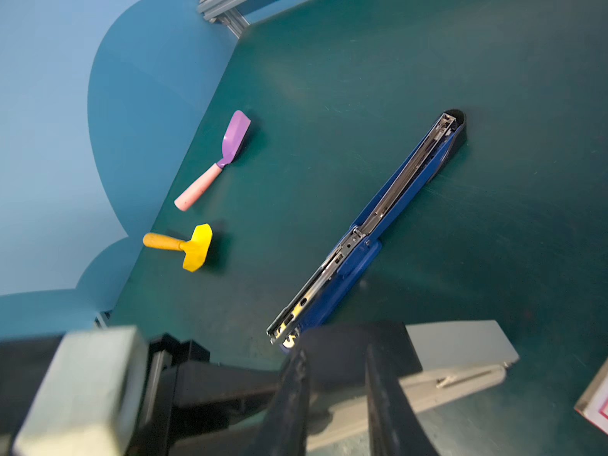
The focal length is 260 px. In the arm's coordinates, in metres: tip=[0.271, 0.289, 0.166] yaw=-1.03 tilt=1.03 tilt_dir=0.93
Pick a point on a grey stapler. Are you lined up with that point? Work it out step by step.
Grey stapler: at (460, 351)
Going straight down, the gripper lands at: (431, 350)
Error right in the image ≈ 0.033 m
Error up in the image ≈ 0.000 m
Image right, in the arm's axes = (cos(yaw), sin(yaw)) = (cos(-1.03), sin(-1.03)) = (0.515, -0.857)
Image up, in the arm's axes = (-sin(yaw), cos(yaw)) = (0.857, 0.515)
Move = error right × image right + error up × image up = 0.033 × (0.515, -0.857) + 0.000 × (0.857, 0.515) = (0.017, -0.028) m
Target = tip + move = (0.271, 0.289) + (0.017, -0.028) = (0.288, 0.261) m
Length of the move = √(0.017² + (-0.028)²) = 0.033 m
Lined up (within 0.02 m)? 0.033 ≥ 0.02, so no
